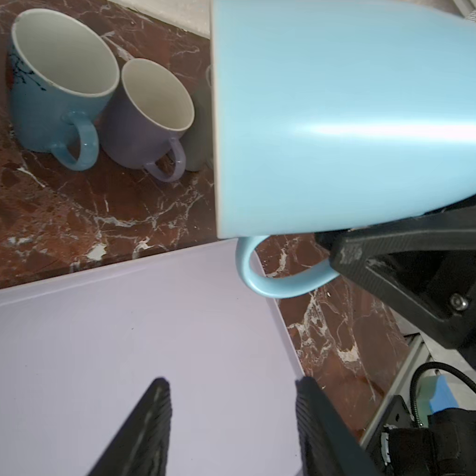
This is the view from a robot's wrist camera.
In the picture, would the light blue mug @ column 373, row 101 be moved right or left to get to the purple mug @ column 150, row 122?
left
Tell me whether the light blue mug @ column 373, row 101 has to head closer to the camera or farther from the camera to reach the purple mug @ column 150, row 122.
farther
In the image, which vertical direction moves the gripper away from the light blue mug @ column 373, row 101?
down
